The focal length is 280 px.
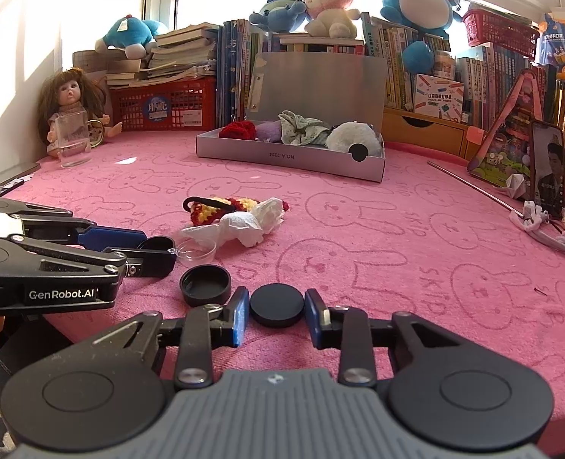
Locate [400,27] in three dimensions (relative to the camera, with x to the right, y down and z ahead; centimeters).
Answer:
(28.9, -48.6, 51.2)

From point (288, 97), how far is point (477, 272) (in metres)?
0.546

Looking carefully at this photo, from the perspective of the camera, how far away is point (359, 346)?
71mm

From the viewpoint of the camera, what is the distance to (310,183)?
1.155ft

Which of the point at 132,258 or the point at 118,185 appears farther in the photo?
the point at 118,185

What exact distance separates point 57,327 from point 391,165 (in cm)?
50.1

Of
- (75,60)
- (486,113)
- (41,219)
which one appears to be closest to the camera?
(41,219)

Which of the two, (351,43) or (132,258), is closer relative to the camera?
(132,258)

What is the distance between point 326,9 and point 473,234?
65.8 cm

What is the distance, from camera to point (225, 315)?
102mm

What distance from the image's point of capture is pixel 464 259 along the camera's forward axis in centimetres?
21.8

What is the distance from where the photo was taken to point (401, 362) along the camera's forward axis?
7.1 centimetres

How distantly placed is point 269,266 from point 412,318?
131mm

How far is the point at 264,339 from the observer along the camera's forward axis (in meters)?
0.147

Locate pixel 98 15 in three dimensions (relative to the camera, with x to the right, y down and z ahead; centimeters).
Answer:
(-57.9, -67.8, 55.0)

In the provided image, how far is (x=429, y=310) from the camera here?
0.546 feet

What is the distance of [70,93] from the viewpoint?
48.0 cm
